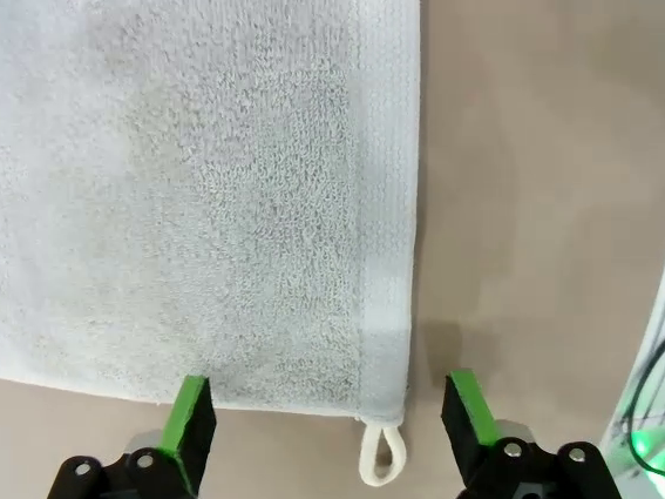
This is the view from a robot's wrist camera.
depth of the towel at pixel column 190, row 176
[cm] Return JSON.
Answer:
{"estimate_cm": 12.9}
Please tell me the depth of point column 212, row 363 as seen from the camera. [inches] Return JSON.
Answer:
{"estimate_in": 6.0}
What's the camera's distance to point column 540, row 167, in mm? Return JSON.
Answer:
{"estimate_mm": 119}
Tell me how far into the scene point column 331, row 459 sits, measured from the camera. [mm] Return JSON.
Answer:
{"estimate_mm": 166}
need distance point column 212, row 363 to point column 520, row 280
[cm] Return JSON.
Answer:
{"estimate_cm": 11.5}
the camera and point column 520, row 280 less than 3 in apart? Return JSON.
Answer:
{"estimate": false}
